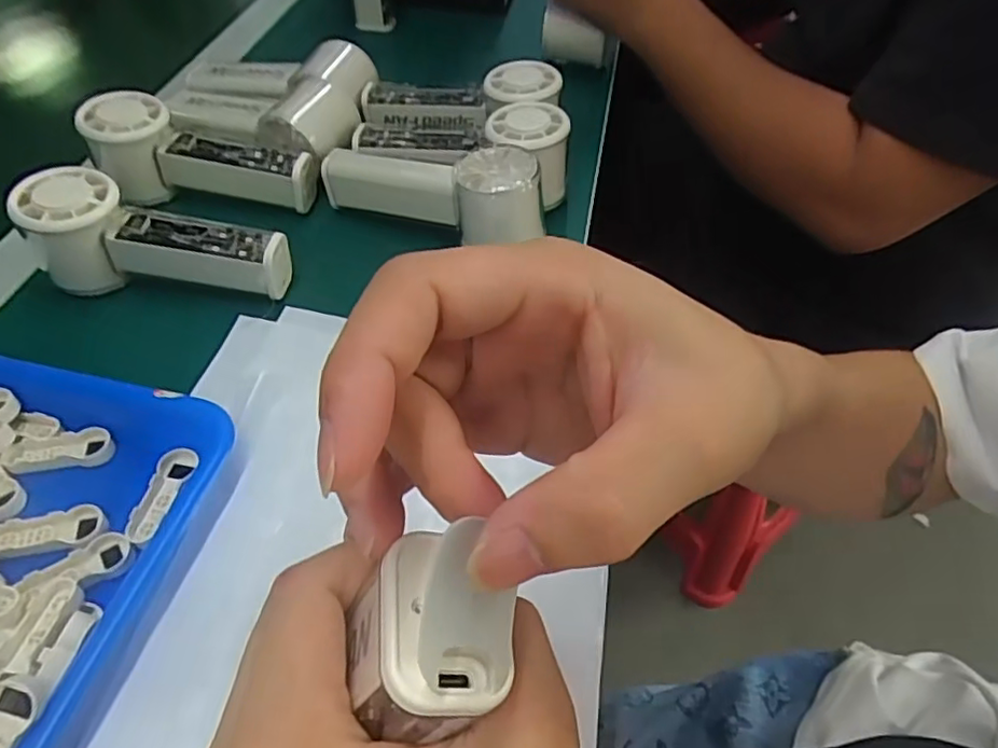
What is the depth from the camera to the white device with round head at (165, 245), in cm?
40.2
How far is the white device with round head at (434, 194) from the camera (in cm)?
44.2
